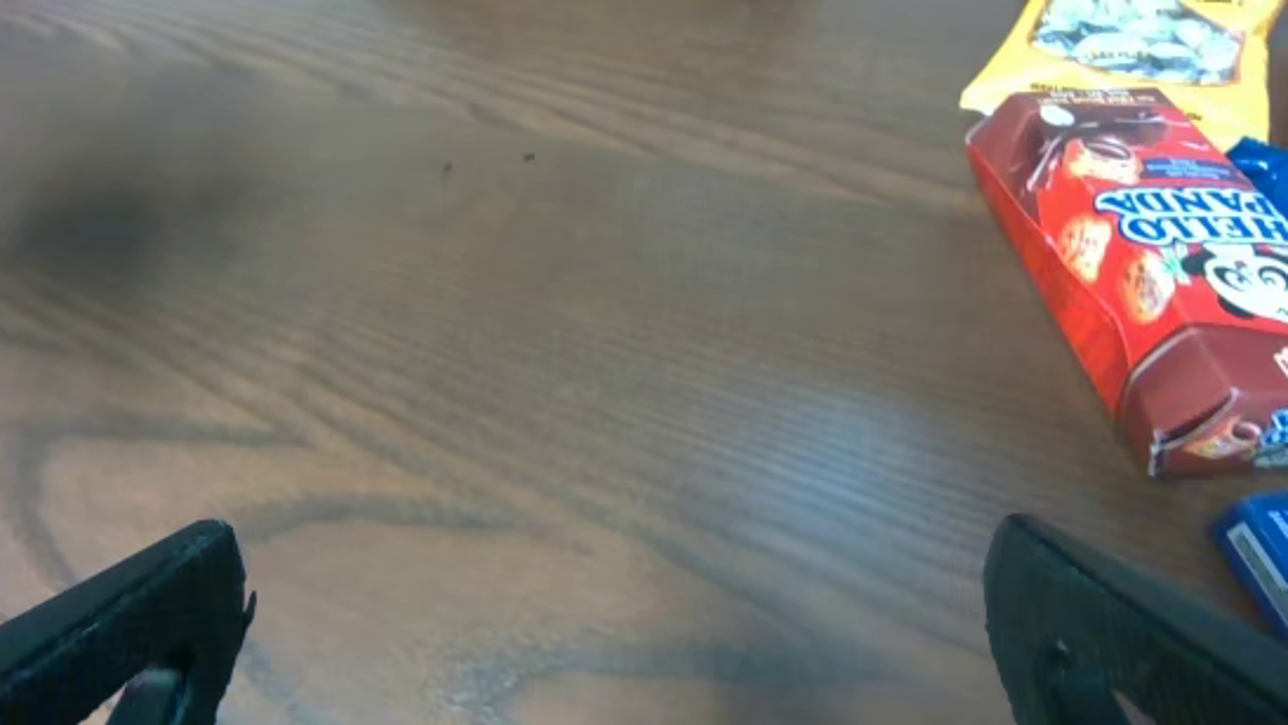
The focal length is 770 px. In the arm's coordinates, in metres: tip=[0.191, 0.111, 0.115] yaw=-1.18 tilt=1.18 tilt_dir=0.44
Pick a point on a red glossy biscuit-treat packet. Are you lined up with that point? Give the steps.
Red glossy biscuit-treat packet: pixel (1209, 314)
Where the gripper would land if lowered straight down: below the image
Error right in the image ≈ 0.157 m
Error up in the image ≈ 0.101 m
Image right, in the arm's axes = (cos(yaw), sin(yaw)) = (cos(-1.18), sin(-1.18)) = (0.381, -0.925)
Image up, in the arm's axes = (-sin(yaw), cos(yaw)) = (0.925, 0.381)
Move = error right * image right + error up * image up = 0.157 * (0.381, -0.925) + 0.101 * (0.925, 0.381) = (0.153, -0.107) m
Target = tip + move = (0.191, 0.111) + (0.153, -0.107) = (0.344, 0.004) m
Distance to move = sqrt(0.153^2 + (-0.107)^2) = 0.187 m
Lined up (within 0.02 m)? 0.187 >= 0.02, so no
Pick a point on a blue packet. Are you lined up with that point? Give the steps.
Blue packet: pixel (1286, 535)
Where the gripper would land if lowered straight down: below the image
Error right in the image ≈ 0.161 m
Error up in the image ≈ 0.049 m
Image right, in the arm's axes = (cos(yaw), sin(yaw)) = (cos(-1.18), sin(-1.18)) = (0.381, -0.925)
Image up, in the arm's axes = (-sin(yaw), cos(yaw)) = (0.925, 0.381)
Move = error right * image right + error up * image up = 0.161 * (0.381, -0.925) + 0.049 * (0.925, 0.381) = (0.107, -0.130) m
Target = tip + move = (0.191, 0.111) + (0.107, -0.130) = (0.298, -0.019) m
Distance to move = sqrt(0.107^2 + (-0.130)^2) = 0.168 m
Lined up (within 0.02 m)? 0.168 >= 0.02, so no
